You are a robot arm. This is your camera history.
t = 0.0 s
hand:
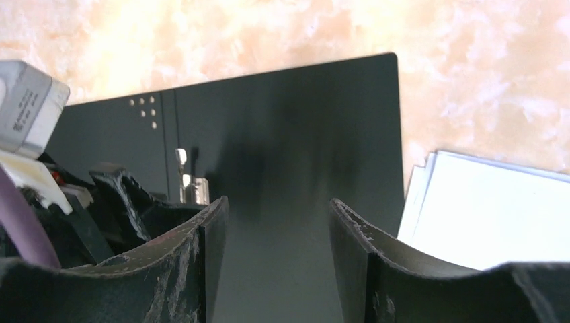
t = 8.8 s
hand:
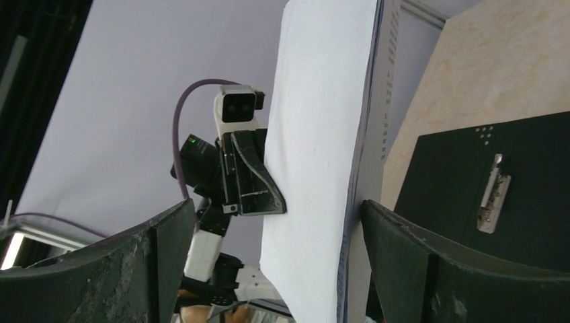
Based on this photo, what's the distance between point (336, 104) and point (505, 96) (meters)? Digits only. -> 0.545
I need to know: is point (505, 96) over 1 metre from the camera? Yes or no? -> No
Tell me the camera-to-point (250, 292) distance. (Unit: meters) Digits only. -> 0.603
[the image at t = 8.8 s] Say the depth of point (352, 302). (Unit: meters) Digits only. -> 0.154
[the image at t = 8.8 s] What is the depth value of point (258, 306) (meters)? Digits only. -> 0.893
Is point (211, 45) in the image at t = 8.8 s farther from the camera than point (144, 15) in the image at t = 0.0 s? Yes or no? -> Yes
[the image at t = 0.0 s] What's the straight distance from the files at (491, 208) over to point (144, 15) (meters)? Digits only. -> 0.407
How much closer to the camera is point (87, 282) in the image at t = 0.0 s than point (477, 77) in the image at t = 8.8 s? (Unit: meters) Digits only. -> 0.591
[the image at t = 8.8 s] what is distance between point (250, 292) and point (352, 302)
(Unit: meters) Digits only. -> 0.501
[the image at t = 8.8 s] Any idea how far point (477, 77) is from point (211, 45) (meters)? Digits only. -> 0.671
